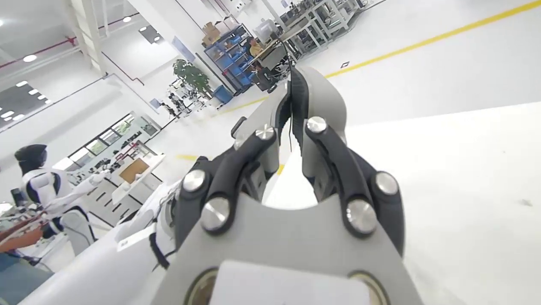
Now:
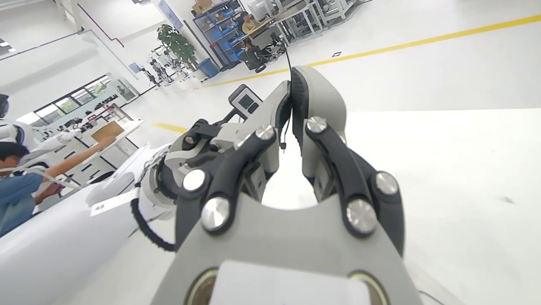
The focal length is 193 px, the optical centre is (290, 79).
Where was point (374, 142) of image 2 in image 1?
[384, 154]
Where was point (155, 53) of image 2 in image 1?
[172, 87]
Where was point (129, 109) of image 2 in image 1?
[153, 144]
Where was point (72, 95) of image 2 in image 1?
[101, 137]
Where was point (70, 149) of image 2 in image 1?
[101, 190]
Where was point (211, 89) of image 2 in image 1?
[227, 114]
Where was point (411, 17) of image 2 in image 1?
[414, 18]
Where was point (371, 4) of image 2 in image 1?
[372, 11]
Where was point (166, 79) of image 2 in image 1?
[184, 110]
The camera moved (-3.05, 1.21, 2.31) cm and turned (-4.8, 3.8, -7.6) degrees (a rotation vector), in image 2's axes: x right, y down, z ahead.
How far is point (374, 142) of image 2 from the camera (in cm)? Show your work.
In image 1: (384, 154)
Lens distortion: small
Without the rotation = (384, 154) rotated by (4.8, -3.8, 7.6) degrees = (357, 144)
Shift in x = 357 - 374 = -17 px
Pixels from centre = 357 - 290 = 67 px
Depth = (focal length * move right - pixels from centre * move ahead) / shift = (193 * (-3.05) - 67 * 2.31) / (-17) = (-588.65 - 154.77) / (-17) = -743.42 / (-17) = 43.7 cm
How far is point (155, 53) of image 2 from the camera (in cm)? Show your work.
In image 1: (172, 87)
Lens distortion: small
Without the rotation = (172, 87) rotated by (4.8, -3.8, 7.6) degrees = (154, 54)
Shift in x = 154 - 155 = -1 px, too small to triangulate
Estimated depth ≈ 609.2 cm
